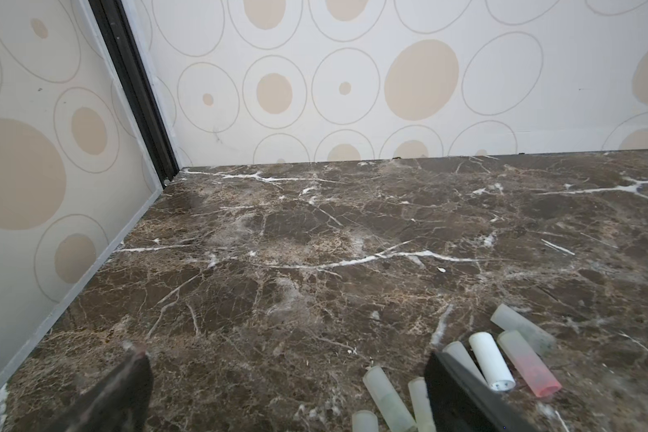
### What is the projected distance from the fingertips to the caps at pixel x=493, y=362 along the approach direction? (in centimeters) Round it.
The caps at pixel x=493, y=362 is 6 centimeters ahead.

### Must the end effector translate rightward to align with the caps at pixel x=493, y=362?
yes

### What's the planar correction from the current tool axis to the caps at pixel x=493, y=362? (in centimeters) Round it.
Move 13 centimeters to the right and 8 centimeters down.

